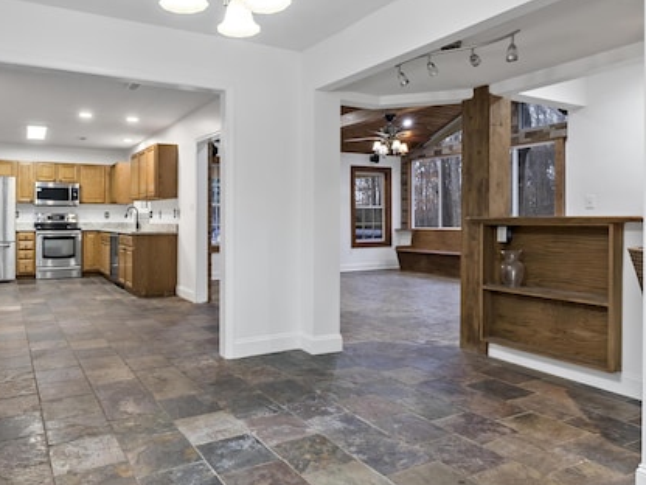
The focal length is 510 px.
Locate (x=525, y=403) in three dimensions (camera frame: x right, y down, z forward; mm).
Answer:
(1193, 957, 3344)

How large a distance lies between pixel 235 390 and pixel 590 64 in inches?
145

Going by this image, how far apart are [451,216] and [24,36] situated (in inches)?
341

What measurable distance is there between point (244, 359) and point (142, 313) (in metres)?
2.21

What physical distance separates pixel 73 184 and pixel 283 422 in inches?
309

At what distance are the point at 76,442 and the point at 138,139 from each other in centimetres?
659

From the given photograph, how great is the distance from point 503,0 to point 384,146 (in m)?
6.28

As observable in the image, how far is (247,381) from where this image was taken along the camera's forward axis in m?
3.48

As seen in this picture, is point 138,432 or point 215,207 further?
point 215,207

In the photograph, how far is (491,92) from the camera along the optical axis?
472cm

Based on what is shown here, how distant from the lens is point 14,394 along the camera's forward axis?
3044 mm

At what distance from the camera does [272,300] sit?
4.23m

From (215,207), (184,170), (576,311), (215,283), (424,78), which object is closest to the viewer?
(576,311)

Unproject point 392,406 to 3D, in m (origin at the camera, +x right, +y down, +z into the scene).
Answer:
(0.39, 0.95, 3.14)

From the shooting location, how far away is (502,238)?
14.6 ft

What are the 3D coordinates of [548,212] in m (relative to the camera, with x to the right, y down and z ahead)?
(3.21, -0.46, 7.91)

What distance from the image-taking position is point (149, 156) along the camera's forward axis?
708 centimetres

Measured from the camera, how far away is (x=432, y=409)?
10.3ft

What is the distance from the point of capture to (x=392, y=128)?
8701 mm

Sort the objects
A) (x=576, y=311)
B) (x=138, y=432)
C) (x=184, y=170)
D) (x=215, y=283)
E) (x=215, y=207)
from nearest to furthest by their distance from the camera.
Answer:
(x=138, y=432) → (x=576, y=311) → (x=184, y=170) → (x=215, y=283) → (x=215, y=207)

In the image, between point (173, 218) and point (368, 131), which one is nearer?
point (173, 218)

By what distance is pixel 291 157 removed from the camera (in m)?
4.24

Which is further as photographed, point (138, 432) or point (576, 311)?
point (576, 311)
